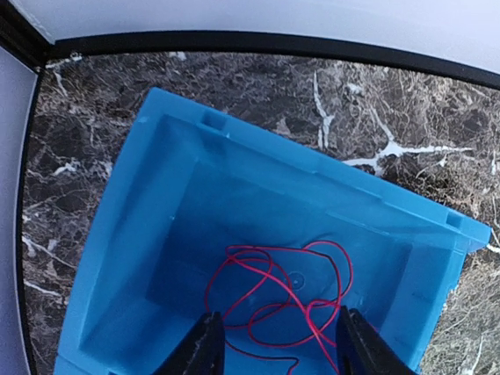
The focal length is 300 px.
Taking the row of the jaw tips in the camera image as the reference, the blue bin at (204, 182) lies above it.
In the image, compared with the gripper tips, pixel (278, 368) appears lower.
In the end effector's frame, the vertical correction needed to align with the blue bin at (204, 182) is 2.2 cm down.
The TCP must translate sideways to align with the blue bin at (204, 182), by 5.9 cm to the left.
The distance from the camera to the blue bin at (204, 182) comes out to 23.9 cm.
